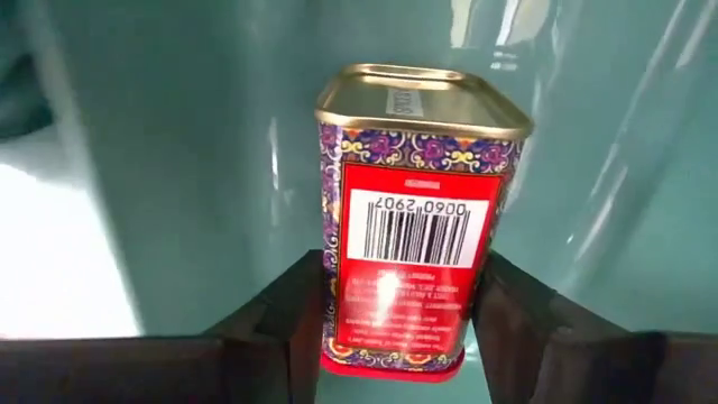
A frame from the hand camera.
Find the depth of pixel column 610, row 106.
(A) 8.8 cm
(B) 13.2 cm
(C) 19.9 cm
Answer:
(B)
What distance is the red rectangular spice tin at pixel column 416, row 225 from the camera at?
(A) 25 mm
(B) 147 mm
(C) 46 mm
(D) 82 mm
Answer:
(D)
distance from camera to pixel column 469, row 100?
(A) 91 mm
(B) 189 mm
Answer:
(A)
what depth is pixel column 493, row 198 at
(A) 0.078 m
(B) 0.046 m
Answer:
(A)
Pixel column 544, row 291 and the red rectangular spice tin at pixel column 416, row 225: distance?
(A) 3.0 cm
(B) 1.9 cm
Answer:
(A)
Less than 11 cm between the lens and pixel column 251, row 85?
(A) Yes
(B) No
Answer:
(B)
